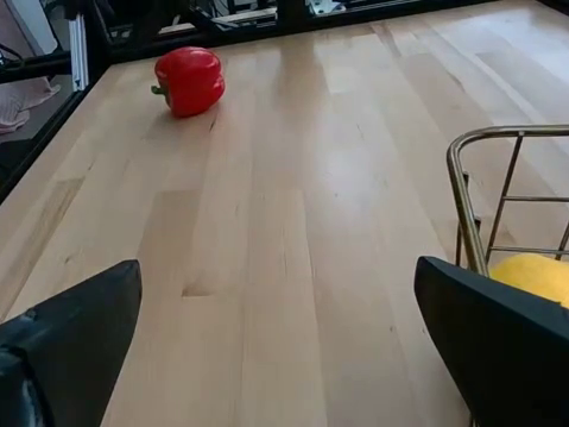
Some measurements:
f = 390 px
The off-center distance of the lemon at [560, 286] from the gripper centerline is 0.119 metres right.
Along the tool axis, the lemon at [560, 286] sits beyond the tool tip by 0.039 metres.
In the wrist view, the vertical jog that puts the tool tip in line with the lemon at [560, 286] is 0.025 metres down.
